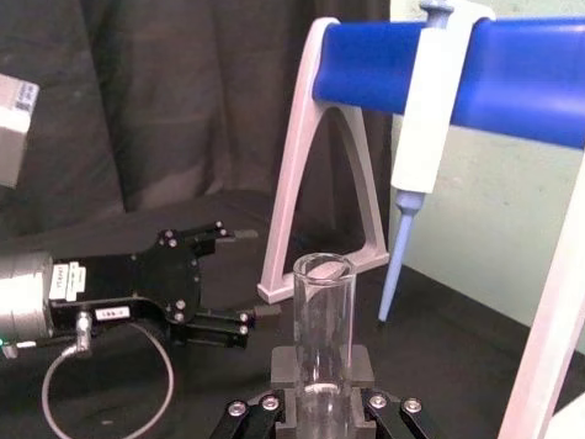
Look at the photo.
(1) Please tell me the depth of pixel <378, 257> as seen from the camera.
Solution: ~601 millimeters.
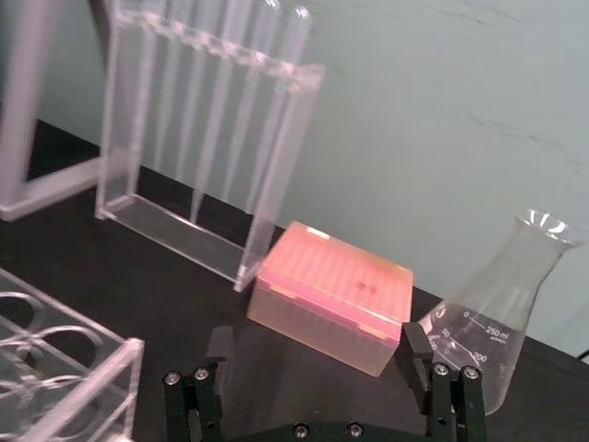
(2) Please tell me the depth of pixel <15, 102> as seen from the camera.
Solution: ~313 millimeters.
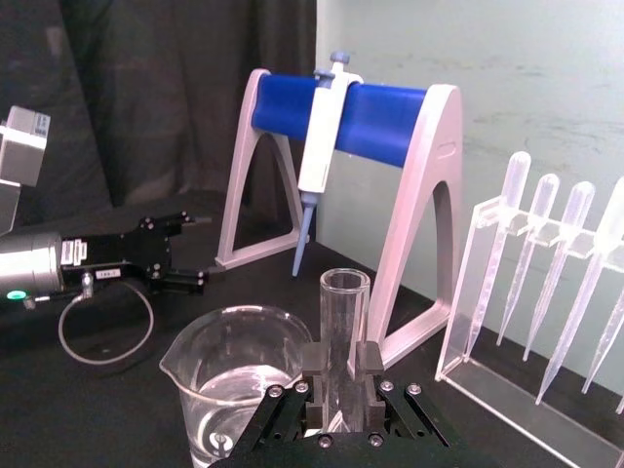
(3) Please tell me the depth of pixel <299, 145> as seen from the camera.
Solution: ~968 millimeters.
